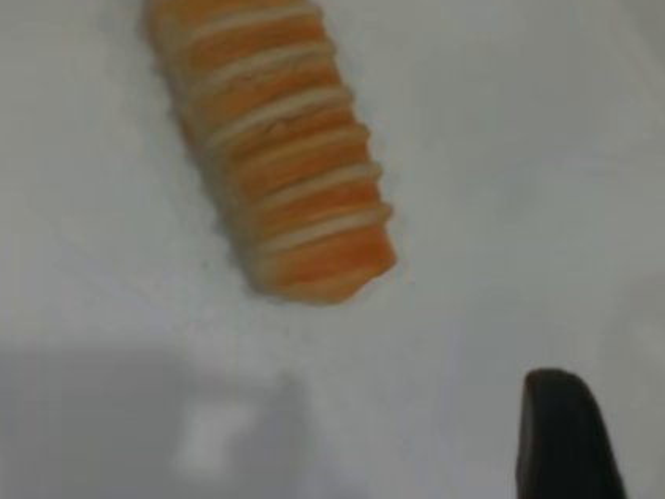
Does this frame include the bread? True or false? true
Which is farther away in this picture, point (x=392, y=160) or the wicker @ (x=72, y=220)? not found
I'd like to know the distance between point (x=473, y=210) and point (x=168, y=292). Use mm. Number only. 113
